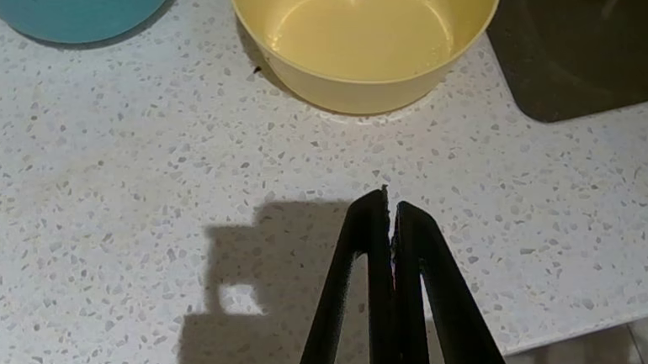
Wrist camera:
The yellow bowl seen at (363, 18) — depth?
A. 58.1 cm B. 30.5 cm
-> B.
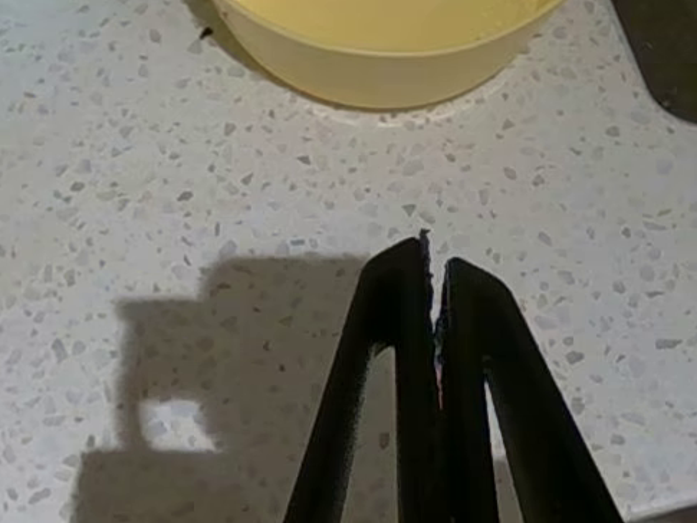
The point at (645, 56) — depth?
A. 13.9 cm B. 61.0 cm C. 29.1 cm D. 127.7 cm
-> C.
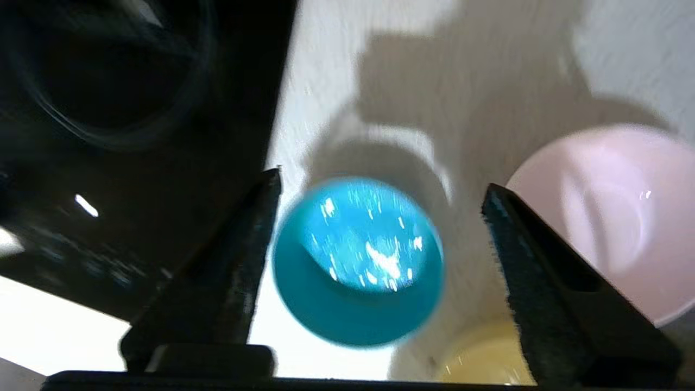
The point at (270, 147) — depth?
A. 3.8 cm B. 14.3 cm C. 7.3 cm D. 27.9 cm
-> D.
